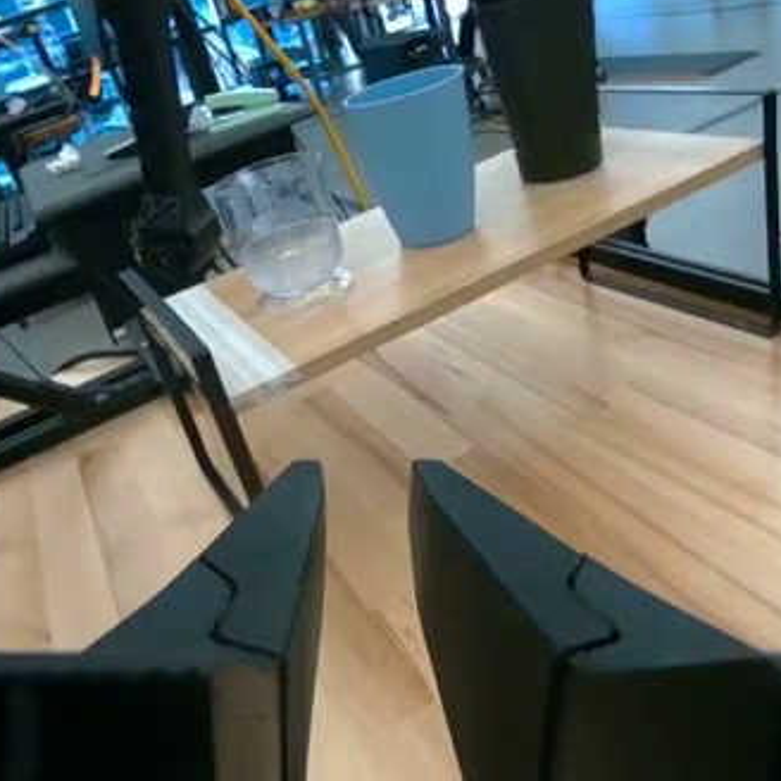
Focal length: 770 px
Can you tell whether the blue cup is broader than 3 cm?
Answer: Yes
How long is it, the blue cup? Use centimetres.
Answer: The length of the blue cup is about 11.2 cm.
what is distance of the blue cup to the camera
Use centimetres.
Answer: Seen from the camera, the blue cup lies at a depth of 47.5 cm.
